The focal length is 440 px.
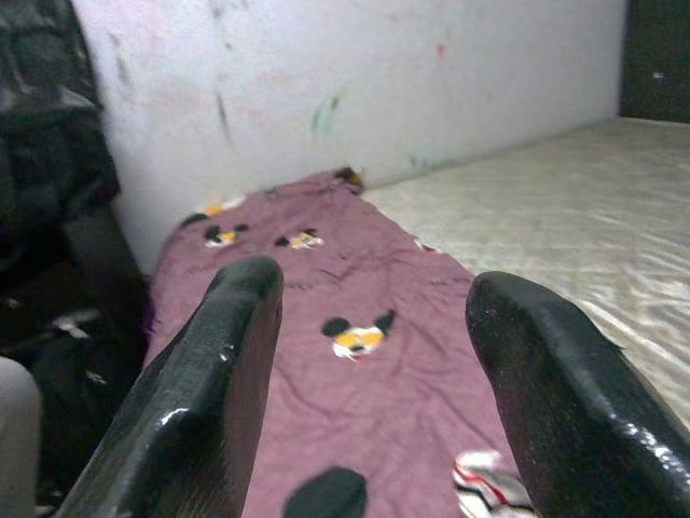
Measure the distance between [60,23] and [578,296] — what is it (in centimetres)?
134.9

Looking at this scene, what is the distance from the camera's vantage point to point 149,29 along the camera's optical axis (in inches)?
46.56

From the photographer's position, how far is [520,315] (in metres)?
0.08

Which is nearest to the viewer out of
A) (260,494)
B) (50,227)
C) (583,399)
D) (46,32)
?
(583,399)

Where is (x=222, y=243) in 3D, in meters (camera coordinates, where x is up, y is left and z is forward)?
(0.043, 0.340, 1.197)

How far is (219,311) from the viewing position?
0.07 metres

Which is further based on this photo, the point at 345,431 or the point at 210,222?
the point at 210,222

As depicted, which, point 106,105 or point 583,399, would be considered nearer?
point 583,399

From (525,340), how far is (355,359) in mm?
644

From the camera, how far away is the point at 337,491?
49.6cm

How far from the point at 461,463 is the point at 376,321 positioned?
1.259 feet

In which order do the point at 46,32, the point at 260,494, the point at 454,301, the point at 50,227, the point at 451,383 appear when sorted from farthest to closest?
1. the point at 46,32
2. the point at 50,227
3. the point at 454,301
4. the point at 451,383
5. the point at 260,494

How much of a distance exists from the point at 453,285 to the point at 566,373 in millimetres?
797

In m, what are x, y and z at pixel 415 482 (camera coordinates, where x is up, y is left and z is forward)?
(-0.245, -0.075, 0.481)

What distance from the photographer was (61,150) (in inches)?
36.11

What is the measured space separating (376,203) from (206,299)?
4.316 feet

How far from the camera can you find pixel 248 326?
7.1 centimetres

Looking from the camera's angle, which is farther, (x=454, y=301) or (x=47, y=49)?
(x=47, y=49)

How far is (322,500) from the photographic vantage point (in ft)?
1.61

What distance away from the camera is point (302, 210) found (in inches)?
51.26

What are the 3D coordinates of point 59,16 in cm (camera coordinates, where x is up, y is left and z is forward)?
(61.0, 72.3, 110.4)

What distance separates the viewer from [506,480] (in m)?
0.40

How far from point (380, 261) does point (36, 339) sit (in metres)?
0.80
